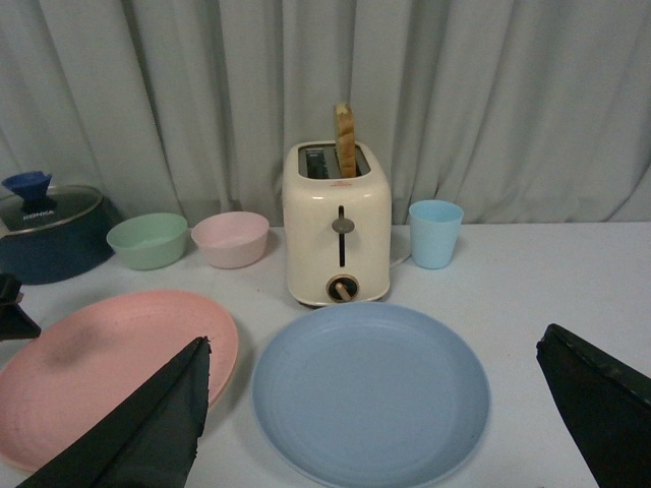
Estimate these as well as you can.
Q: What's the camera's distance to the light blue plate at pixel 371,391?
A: It's 40cm away.
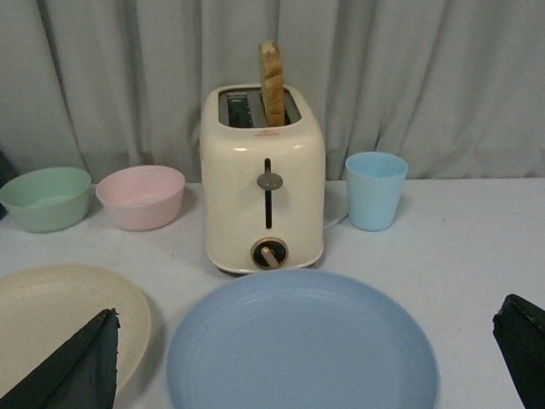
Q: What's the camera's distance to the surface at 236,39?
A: It's 60cm away.
